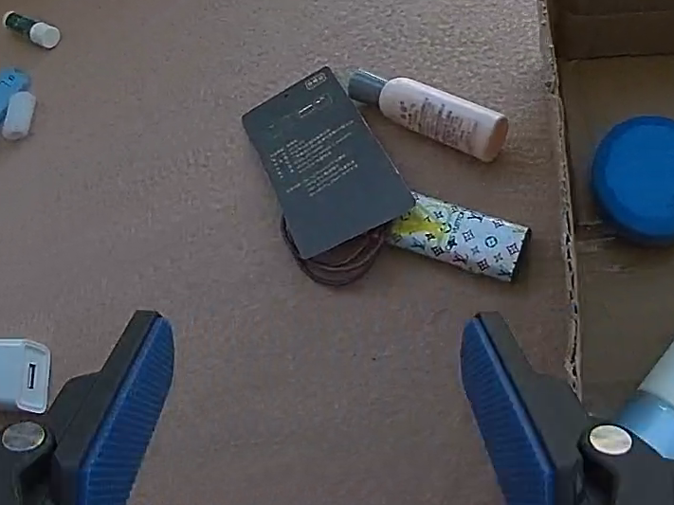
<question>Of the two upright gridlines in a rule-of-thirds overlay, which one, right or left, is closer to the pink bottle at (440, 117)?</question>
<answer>right</answer>
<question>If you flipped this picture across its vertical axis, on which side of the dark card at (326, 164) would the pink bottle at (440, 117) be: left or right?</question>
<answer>left</answer>
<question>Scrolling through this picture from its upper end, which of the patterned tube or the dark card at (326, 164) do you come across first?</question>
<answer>the dark card</answer>
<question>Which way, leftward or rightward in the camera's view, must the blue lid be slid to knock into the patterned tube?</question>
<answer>leftward</answer>
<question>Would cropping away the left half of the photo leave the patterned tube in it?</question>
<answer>yes</answer>
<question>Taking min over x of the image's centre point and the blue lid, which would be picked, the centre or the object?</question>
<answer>the centre</answer>
